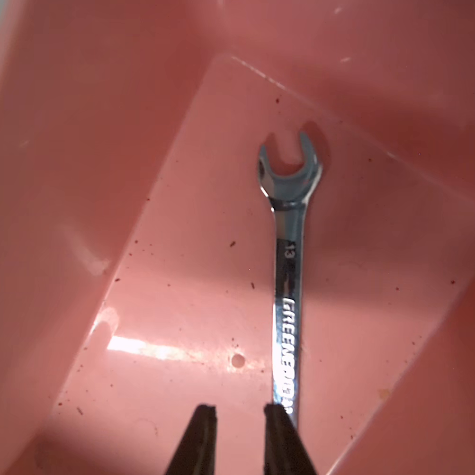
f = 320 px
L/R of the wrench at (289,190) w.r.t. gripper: right
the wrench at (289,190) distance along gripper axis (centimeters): 6
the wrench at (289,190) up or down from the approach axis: up
